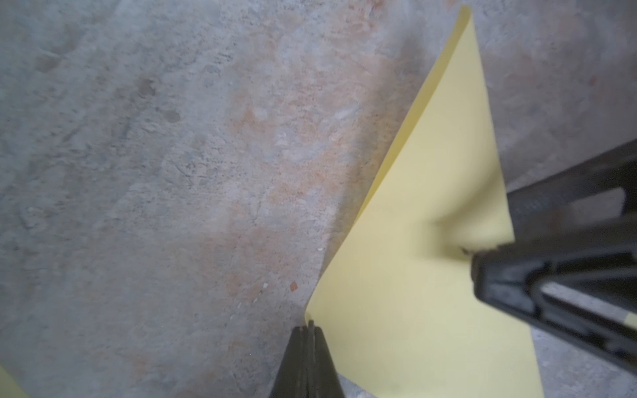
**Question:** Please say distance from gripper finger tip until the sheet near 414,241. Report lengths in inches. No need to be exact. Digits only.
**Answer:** 2

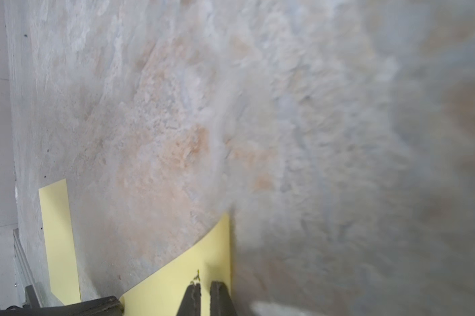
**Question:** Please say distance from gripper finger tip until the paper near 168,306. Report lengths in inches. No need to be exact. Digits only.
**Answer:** 2

